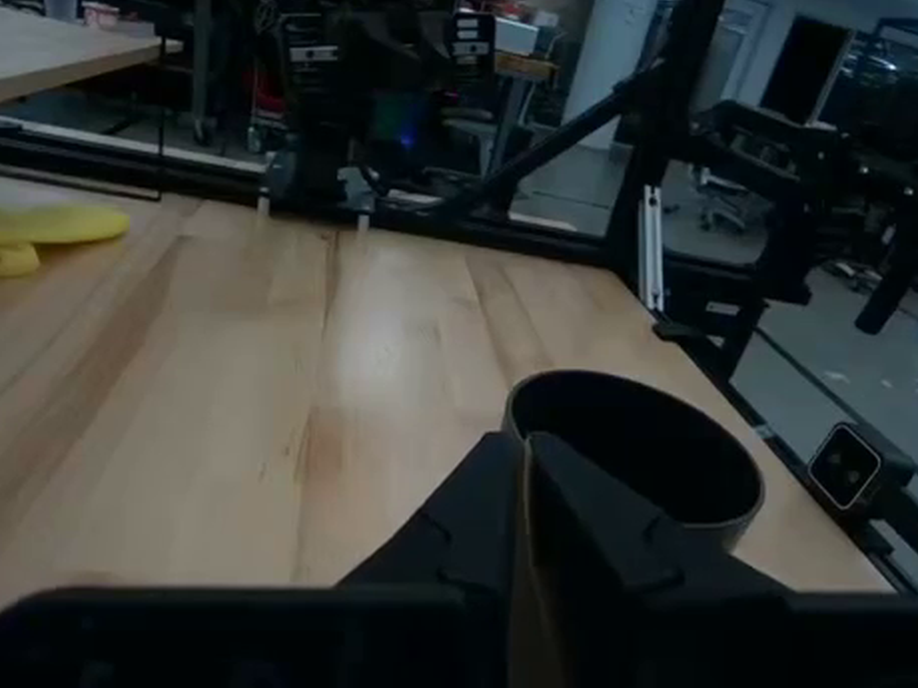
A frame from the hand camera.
Question: depth from camera for the black cup
Answer: Approx. 20.7 cm

Question: What direction, left or right, puts the gripper in line with the black cup?
Answer: Right

